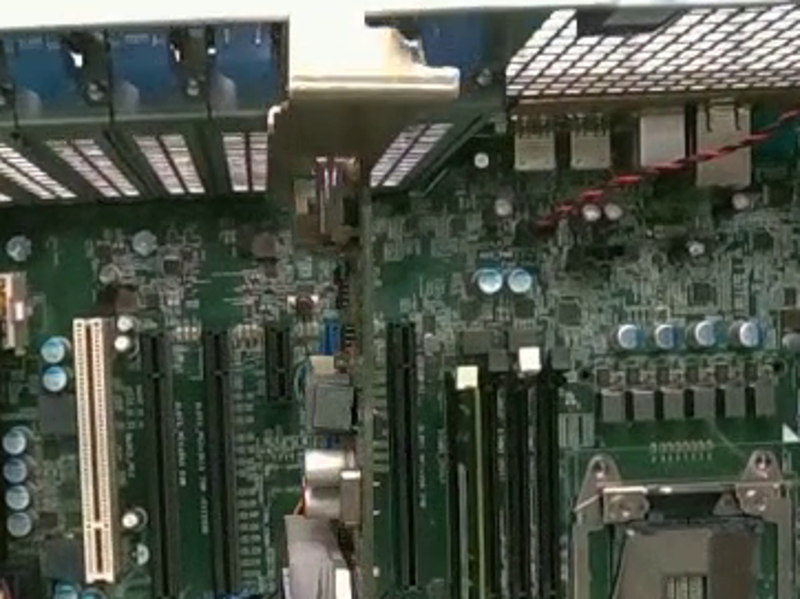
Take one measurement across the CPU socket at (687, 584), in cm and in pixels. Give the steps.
Physical size ≈ 7.8 cm
Endpoints: (571, 584), (794, 584)
Size in pixels = 794 - 571 = 223 px
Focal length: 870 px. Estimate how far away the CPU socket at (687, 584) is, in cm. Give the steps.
Distance = focal length × physical size / size in pixels = 870 × 7.8 / 223 = 30.4 cm
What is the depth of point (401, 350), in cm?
28.5
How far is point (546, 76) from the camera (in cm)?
23.3
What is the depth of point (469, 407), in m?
0.276
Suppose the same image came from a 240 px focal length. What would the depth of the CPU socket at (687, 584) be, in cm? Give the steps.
Distance = focal length × physical size / size in pixels = 240 × 7.8 / 223 = 8.4 cm
